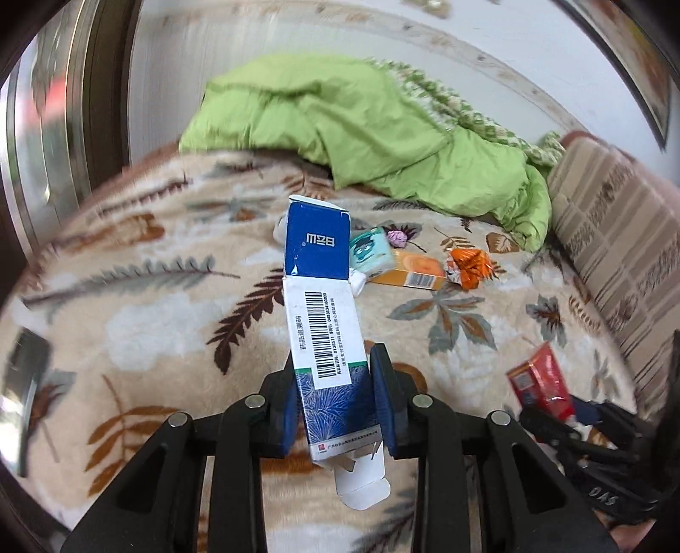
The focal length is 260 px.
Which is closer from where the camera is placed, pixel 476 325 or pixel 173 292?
pixel 173 292

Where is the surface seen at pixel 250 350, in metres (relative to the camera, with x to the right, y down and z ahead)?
(-0.078, 0.059, 0.217)

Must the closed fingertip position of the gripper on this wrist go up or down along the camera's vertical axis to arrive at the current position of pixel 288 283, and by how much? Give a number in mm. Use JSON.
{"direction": "up", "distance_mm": 35}

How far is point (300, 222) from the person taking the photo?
0.11 meters

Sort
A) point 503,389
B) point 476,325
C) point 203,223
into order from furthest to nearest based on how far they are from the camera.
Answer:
point 203,223
point 476,325
point 503,389

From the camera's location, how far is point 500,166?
1.882ft

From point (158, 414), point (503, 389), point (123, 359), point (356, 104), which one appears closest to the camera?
point (158, 414)

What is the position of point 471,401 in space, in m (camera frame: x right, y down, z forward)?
(0.135, 0.120, 0.223)

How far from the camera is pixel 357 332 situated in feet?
0.37

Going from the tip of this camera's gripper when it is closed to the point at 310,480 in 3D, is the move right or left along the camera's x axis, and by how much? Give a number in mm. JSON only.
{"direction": "left", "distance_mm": 20}

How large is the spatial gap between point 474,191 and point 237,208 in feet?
1.85

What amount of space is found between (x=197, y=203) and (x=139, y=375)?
312 millimetres

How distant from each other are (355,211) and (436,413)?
44.0 centimetres

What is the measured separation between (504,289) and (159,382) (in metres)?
0.51

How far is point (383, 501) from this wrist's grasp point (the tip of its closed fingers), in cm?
13.0

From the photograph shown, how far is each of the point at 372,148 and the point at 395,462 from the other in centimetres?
55.3

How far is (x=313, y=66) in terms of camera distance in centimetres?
47.4

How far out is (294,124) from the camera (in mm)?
477

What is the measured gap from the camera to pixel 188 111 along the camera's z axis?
697 millimetres

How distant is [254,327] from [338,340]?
155 millimetres

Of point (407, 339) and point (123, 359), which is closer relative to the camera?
point (123, 359)

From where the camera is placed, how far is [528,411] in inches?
5.06

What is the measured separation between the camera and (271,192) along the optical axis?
0.46 meters

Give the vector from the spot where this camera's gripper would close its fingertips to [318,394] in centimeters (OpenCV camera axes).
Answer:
(-0.8, 0.8, -3.6)

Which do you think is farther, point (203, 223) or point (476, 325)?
point (203, 223)

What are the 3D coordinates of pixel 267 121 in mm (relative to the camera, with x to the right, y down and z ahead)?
(-158, -359, 485)

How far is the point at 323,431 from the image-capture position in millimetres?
91
